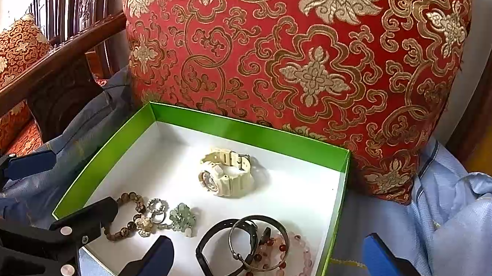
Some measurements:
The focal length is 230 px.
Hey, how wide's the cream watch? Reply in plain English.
That'd be about 6.0 cm.

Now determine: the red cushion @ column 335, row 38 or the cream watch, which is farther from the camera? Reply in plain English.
The cream watch is the farther one.

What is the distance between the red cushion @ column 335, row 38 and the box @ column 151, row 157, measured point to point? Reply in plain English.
~28.5 cm

